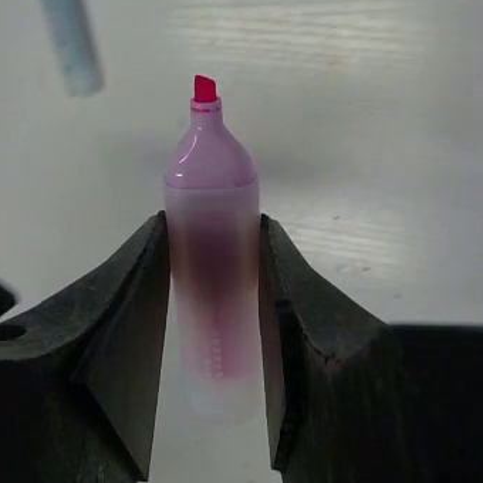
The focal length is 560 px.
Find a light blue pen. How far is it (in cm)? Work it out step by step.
Position in the image: (64, 27)
Endpoints: (44, 14), (84, 4)
Apparent span = √((84 − 44)² + (14 − 4)²) = 41 px
True span ≈ 2.8 cm
Distance from the camera = focal length × true span / apparent span = 560 × 2.8 / 41 = 38.2 cm
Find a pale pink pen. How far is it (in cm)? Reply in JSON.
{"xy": [212, 264], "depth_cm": 14.0}
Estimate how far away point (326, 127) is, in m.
0.32
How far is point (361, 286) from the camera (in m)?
0.33
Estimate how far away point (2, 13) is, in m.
0.42
